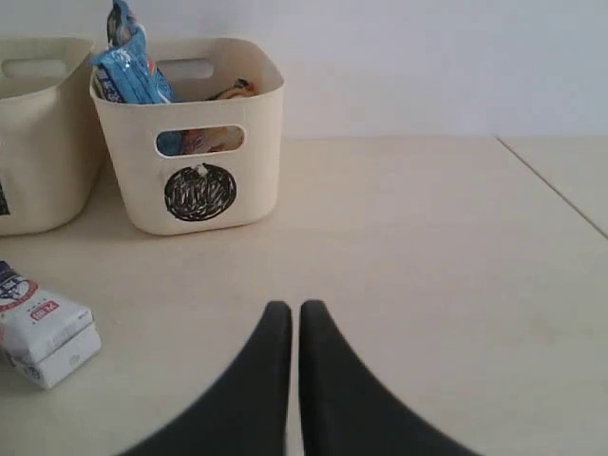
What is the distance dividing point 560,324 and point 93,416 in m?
0.354

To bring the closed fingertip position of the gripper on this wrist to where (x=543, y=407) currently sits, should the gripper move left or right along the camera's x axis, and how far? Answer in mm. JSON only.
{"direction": "right", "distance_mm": 163}

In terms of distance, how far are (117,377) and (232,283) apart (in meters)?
0.120

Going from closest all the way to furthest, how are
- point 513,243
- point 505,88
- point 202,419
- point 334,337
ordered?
point 202,419, point 334,337, point 513,243, point 505,88

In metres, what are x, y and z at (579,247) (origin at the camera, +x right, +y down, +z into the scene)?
(0.275, 0.039, 0.471)

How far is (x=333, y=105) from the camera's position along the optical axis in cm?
65.9

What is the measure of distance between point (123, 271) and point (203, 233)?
8.6 centimetres

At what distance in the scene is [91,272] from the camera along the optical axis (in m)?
0.427

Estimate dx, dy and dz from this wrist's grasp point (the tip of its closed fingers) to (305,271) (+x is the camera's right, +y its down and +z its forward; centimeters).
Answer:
(0.3, 2.7, 31.4)

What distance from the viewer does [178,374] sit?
336 mm

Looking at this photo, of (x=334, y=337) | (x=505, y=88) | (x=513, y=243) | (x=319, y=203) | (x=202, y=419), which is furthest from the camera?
(x=505, y=88)

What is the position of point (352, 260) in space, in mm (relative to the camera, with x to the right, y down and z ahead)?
(48, 50, 447)

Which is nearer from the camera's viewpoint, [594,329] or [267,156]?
[594,329]

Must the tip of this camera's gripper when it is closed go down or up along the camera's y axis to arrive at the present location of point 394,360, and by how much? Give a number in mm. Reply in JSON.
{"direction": "down", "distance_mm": 81}

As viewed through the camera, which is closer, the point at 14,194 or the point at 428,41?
the point at 14,194

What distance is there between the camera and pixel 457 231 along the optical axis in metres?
0.492

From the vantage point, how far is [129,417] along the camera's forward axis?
0.307 m

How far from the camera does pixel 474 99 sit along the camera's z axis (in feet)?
2.188

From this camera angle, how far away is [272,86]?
50.4 cm

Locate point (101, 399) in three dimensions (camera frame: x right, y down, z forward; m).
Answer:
(-0.135, 0.129, 0.318)

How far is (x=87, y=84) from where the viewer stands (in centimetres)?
49.7

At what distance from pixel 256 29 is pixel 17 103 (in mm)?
303

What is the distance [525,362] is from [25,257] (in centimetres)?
44.0

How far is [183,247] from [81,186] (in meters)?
0.136

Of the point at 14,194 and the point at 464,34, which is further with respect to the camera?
the point at 464,34

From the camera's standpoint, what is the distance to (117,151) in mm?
417

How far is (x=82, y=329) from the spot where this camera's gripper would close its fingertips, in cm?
26.2
